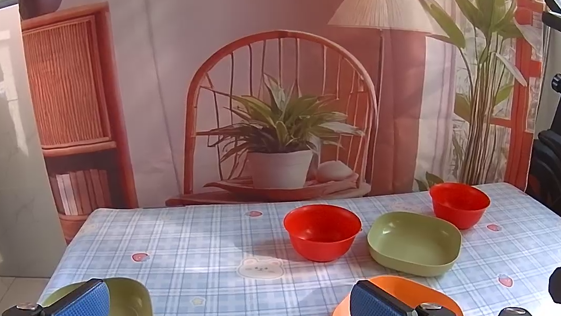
Input: Can I get the width of the smaller red bowl located at (332, 222)?
Output: 4.3 in
Input: Which of the orange plate located at (408, 291) or the green plate located at (413, 243) is the shorter distance from the camera?
Output: the orange plate
Input: Between the orange plate located at (408, 291) and the smaller red bowl located at (332, 222), how far is it?
Output: 7.5 in
